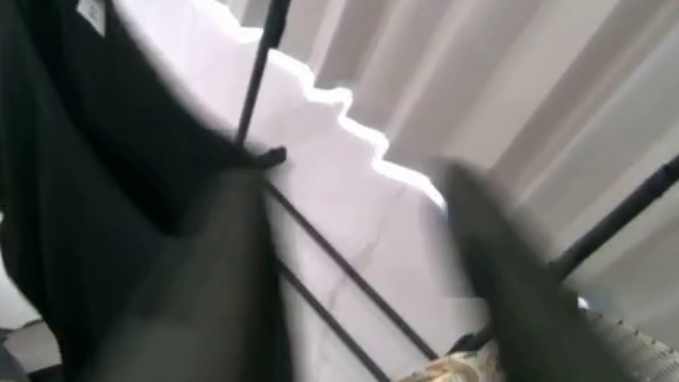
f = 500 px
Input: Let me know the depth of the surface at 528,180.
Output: Maybe 123.9 centimetres.
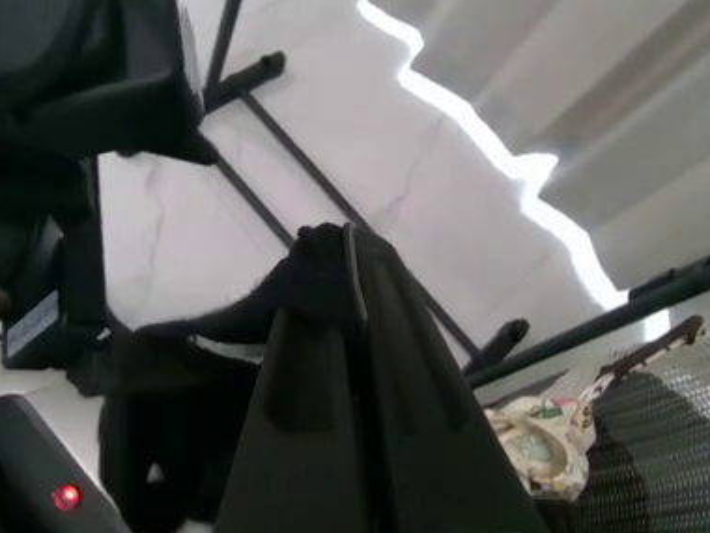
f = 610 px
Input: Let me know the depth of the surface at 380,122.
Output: Maybe 129.8 centimetres.
